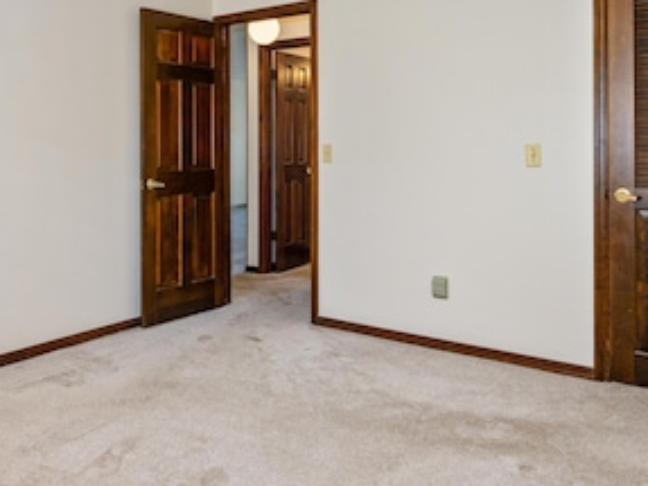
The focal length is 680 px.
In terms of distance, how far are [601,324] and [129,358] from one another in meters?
2.42

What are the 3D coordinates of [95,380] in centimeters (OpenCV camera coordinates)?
(-113, 67, 337)

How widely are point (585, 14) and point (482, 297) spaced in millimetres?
1558

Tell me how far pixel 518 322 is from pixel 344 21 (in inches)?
79.7

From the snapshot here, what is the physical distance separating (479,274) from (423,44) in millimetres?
1339

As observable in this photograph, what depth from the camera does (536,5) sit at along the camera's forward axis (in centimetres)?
357

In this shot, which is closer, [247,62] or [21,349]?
[21,349]

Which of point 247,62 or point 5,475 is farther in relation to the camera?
point 247,62

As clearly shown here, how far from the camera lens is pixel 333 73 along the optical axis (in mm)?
4294

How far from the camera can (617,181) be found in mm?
3481

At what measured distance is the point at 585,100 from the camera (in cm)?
350

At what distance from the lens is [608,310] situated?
357 cm

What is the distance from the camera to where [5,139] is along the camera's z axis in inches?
136

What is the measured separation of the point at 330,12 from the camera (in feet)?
13.9

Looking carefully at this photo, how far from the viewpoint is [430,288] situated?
4.11 meters

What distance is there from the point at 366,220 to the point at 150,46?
5.75 ft

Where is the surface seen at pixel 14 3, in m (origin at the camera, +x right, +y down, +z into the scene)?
(-1.66, -1.29, 3.39)

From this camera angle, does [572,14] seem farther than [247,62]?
No

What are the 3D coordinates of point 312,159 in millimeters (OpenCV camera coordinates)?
(-85, -558, 4465)

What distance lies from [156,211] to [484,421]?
233 cm

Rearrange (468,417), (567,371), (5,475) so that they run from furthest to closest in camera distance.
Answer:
(567,371)
(468,417)
(5,475)

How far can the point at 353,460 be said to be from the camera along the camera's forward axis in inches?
105

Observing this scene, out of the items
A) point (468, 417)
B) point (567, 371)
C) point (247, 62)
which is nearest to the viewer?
point (468, 417)
